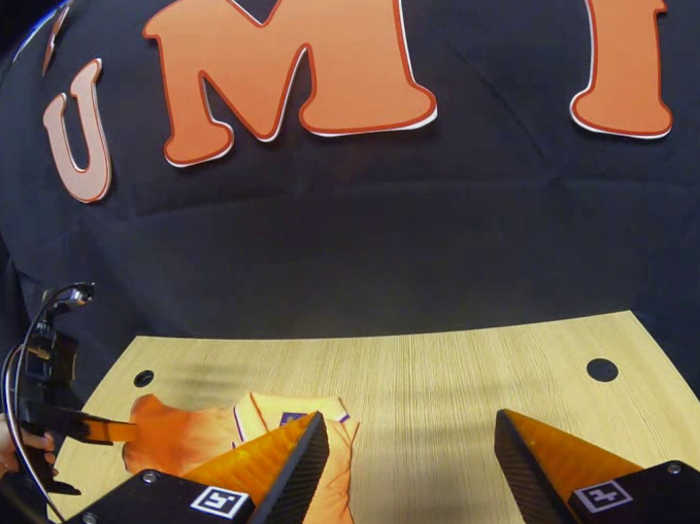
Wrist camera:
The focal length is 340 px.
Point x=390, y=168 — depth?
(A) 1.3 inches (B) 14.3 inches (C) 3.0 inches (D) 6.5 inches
(B) 14.3 inches
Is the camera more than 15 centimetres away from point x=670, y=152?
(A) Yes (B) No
(A) Yes
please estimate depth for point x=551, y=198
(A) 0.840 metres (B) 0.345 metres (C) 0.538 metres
(B) 0.345 metres
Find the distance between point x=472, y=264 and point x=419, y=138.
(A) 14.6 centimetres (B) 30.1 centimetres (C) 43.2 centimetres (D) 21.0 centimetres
(D) 21.0 centimetres
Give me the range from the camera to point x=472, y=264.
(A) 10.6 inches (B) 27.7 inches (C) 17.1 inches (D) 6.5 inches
(C) 17.1 inches
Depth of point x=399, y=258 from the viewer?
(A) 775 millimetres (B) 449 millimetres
(B) 449 millimetres
